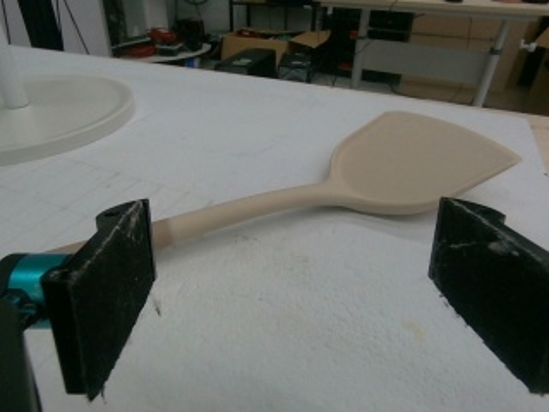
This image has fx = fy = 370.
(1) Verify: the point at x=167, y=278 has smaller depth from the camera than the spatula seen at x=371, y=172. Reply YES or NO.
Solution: YES
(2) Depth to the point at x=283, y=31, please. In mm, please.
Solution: approx. 2903 mm
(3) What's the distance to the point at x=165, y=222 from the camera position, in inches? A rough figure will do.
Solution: approx. 7 in
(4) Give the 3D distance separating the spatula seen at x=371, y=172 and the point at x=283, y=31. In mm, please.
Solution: approx. 2983 mm
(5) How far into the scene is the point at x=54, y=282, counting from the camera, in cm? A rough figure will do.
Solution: approx. 6 cm
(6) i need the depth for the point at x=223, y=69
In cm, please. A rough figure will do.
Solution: approx. 163 cm
